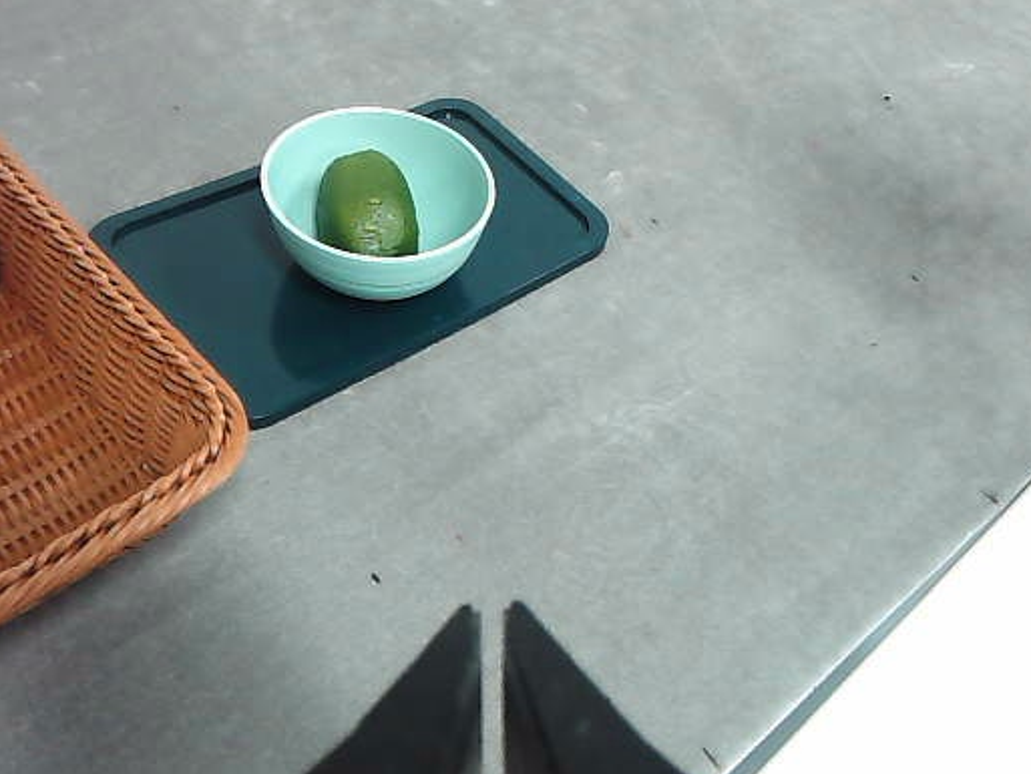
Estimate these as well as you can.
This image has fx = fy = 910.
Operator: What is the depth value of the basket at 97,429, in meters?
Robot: It's about 0.419 meters away.
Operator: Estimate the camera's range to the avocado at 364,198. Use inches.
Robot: Roughly 18.7 inches.
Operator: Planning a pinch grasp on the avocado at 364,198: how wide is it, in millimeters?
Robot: Approximately 50 millimeters.
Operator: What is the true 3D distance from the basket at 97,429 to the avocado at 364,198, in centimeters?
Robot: Straight line: 17.5 centimeters.
